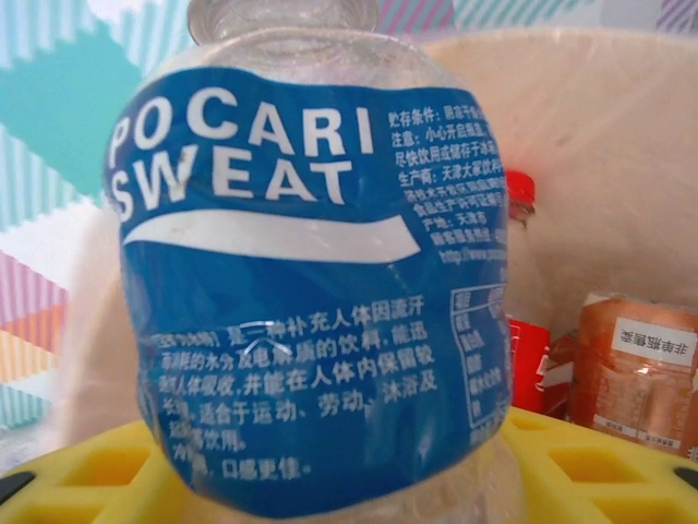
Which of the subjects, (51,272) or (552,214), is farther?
(51,272)

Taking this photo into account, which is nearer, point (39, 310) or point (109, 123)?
point (109, 123)

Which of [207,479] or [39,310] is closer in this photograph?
[207,479]

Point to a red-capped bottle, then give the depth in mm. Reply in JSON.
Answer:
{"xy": [524, 338], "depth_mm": 193}

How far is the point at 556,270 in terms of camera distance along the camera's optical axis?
27.3cm

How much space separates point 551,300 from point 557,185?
0.101m

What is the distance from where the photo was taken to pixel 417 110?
0.063 metres

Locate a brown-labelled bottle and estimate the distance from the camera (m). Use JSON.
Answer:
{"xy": [638, 371], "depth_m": 0.175}

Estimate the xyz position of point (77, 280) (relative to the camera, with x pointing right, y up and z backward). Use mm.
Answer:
(-222, -14, -355)

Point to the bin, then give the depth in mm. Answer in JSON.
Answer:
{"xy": [611, 131], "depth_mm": 186}

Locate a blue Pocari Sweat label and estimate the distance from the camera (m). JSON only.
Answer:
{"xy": [311, 295], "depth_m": 0.055}

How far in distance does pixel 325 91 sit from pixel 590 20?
10.90 inches

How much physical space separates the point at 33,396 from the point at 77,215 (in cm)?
32.0

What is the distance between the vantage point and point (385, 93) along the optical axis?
0.063 m

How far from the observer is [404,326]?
0.057 m

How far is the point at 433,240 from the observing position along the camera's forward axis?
0.061 m

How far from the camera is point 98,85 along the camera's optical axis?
234 millimetres

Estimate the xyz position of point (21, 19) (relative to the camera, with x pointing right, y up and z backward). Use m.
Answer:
(-0.155, 0.117, -0.204)

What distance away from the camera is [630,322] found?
0.179 m

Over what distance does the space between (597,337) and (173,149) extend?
0.198m

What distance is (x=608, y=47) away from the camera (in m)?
0.165
